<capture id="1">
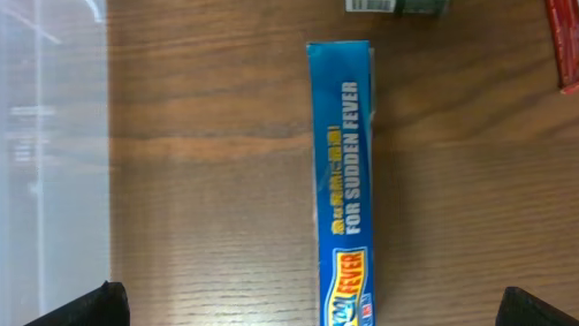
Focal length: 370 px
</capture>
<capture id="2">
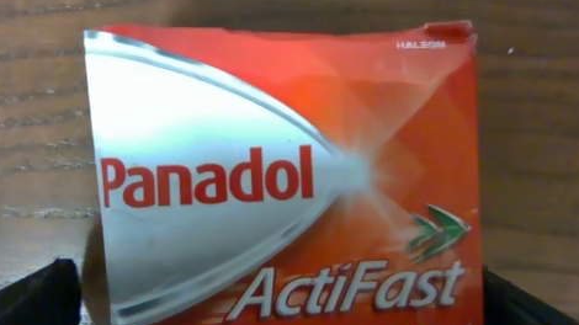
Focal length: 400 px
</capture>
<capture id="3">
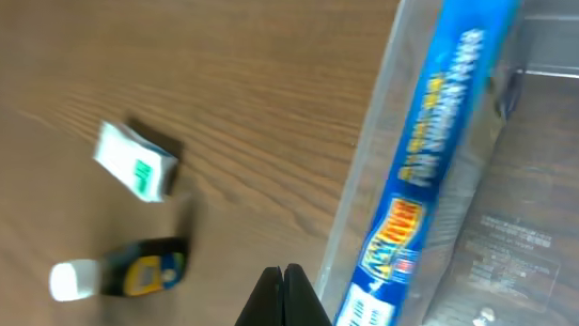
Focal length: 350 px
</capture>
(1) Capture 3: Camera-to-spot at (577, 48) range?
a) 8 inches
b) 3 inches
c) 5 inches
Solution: a)
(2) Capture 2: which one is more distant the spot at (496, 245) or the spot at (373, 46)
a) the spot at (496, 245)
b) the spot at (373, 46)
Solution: a)
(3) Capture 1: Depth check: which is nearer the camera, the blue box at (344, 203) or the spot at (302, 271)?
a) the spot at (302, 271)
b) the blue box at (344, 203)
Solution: b)
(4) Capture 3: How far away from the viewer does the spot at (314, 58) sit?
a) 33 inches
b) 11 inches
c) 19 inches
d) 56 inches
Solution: b)
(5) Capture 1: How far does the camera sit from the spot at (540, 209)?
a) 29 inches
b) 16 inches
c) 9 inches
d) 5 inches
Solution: c)
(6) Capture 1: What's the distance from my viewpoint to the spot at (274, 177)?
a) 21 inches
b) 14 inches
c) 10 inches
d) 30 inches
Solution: c)
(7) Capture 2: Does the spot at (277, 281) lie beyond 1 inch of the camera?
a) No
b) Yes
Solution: b)
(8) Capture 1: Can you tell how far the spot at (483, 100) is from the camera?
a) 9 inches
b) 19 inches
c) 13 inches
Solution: a)
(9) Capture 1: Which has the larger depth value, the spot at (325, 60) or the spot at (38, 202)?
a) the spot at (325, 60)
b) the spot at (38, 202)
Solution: b)
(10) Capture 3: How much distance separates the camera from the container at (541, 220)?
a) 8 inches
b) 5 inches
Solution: a)
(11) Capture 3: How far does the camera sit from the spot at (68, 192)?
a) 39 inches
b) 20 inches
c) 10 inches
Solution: b)
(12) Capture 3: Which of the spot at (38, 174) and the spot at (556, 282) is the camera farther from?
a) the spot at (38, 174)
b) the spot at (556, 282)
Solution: a)
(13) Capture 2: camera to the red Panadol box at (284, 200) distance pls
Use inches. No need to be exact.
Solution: 3 inches.
